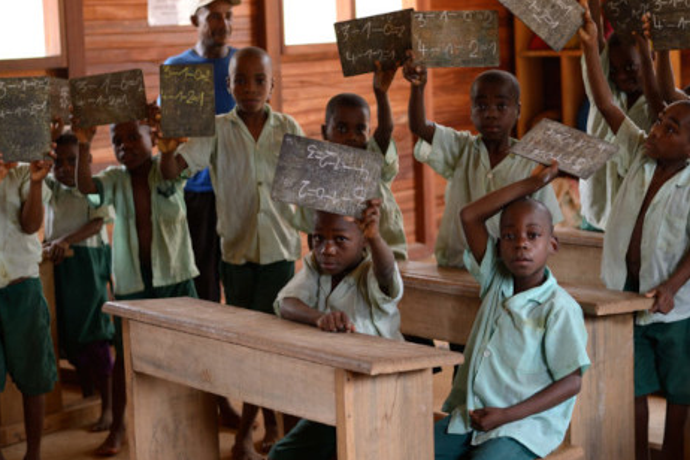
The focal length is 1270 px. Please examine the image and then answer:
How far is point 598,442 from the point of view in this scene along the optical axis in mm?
3374

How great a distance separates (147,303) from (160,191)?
2.66ft

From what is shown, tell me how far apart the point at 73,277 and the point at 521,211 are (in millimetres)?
2212

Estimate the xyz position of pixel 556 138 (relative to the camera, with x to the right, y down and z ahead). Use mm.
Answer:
(560, -244, 3346)

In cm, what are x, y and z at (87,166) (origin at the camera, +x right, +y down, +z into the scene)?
(-84, -21, 421)

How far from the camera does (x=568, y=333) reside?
3.07 meters

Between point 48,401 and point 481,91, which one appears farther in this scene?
point 48,401

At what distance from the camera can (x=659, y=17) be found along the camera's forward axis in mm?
4087

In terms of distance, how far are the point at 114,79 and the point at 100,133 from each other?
1.87 m

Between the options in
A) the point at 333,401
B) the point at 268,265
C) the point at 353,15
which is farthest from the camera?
the point at 353,15

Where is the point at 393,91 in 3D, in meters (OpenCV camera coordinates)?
(0.28, -0.81, 7.45)

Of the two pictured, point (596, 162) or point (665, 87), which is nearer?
point (596, 162)

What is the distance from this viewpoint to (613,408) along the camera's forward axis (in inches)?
134

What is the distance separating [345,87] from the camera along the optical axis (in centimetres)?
715

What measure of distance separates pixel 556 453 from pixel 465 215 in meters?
0.64

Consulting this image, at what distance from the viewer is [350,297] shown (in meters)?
3.29

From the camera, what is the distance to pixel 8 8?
5.76m

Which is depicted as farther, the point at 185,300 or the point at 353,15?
the point at 353,15

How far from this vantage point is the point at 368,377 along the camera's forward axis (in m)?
2.82

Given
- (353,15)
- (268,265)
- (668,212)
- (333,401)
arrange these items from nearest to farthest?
1. (333,401)
2. (668,212)
3. (268,265)
4. (353,15)

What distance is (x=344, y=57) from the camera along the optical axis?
13.3 feet

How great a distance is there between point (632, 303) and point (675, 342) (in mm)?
319

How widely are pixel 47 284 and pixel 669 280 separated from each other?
2321mm
